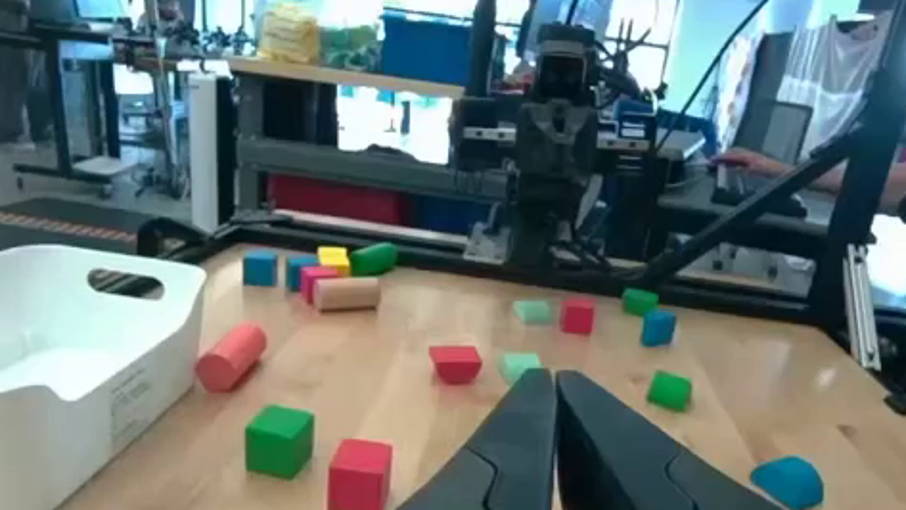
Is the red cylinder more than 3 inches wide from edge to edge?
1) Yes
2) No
2)
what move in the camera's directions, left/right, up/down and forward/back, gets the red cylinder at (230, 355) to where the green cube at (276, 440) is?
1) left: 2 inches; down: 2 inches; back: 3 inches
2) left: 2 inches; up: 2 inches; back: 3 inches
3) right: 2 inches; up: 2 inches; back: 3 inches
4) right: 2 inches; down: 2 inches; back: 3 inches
4)
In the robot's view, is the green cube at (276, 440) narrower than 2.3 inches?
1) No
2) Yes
2)
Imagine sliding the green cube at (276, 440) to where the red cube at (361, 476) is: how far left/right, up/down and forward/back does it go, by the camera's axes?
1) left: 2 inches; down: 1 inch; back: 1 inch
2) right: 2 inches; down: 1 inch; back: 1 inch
2)
